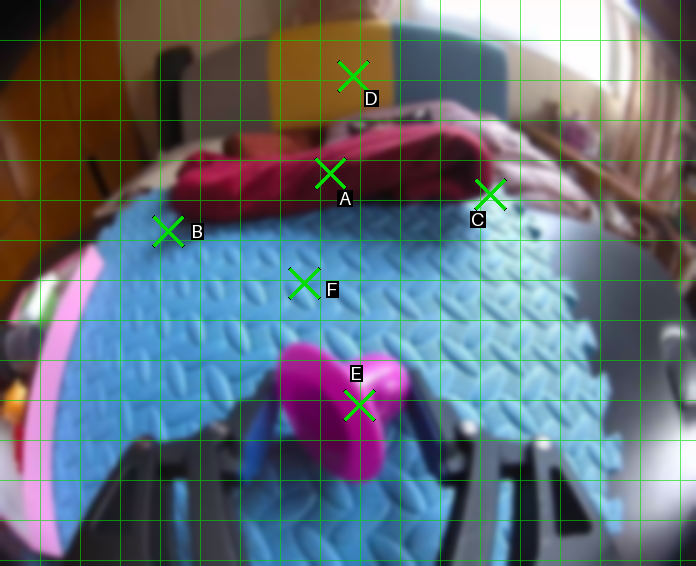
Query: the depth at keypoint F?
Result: ~171 millimetres
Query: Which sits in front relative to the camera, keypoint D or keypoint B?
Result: keypoint B
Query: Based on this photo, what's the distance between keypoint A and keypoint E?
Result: ~188 millimetres
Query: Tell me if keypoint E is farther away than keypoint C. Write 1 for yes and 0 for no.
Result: 0
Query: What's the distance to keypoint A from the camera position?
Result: ~201 millimetres
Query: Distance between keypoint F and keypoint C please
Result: ~243 millimetres
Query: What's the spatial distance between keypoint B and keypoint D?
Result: ~699 millimetres
